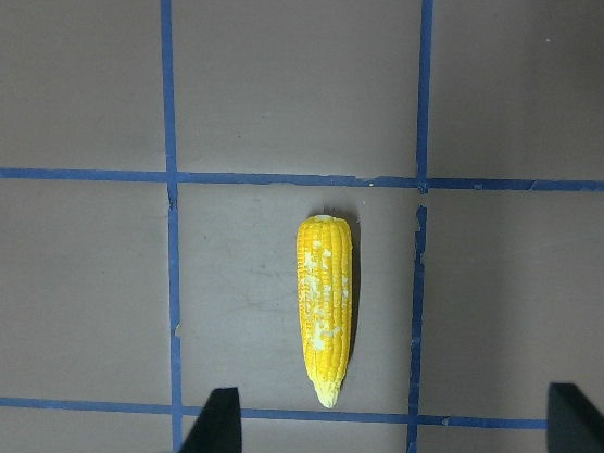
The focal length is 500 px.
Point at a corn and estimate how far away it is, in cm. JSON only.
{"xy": [324, 244], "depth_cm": 49.2}
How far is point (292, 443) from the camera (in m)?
0.578
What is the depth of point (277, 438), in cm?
57.8
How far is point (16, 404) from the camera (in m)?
0.582
